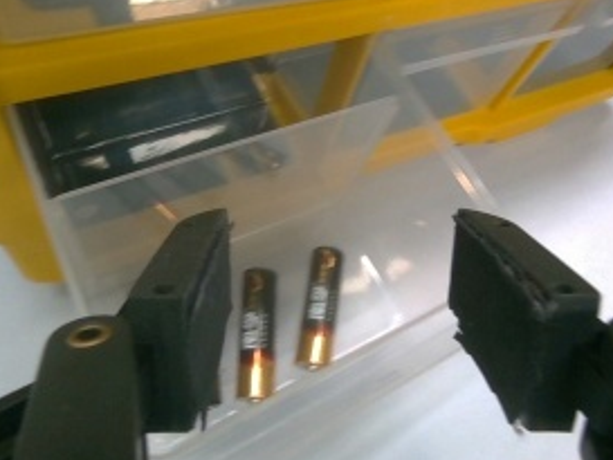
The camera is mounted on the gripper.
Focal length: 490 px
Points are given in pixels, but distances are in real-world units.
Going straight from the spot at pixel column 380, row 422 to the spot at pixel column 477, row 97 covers 0.18 meters.
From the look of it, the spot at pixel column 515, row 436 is 0.23 meters from the camera.
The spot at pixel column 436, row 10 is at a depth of 0.17 meters.
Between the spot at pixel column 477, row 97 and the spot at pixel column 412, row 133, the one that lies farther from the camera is the spot at pixel column 477, row 97.
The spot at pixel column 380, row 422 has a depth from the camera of 0.21 meters.
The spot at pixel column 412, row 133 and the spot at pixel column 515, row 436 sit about 0.15 meters from each other.
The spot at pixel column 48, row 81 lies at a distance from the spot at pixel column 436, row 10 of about 0.13 meters.
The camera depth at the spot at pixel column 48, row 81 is 0.12 meters.
